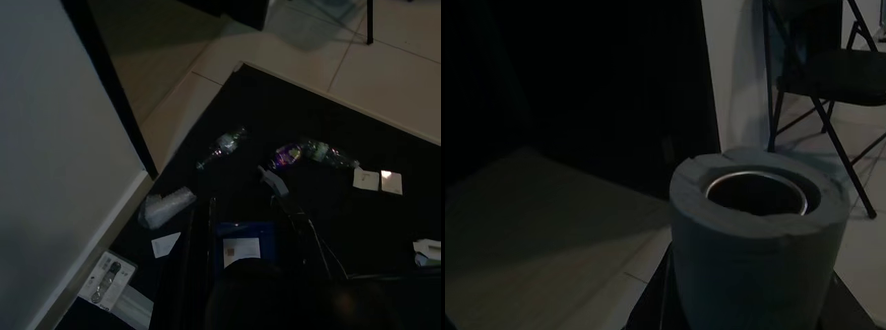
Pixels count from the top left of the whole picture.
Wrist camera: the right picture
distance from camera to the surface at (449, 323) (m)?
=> ~0.688 m
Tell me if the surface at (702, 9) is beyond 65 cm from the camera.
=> yep
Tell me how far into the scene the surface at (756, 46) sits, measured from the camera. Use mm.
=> ~1277 mm
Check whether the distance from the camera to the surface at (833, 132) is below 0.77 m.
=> nope
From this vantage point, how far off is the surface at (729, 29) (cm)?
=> ~113.6 cm
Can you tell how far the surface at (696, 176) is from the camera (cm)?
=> ~7.1 cm
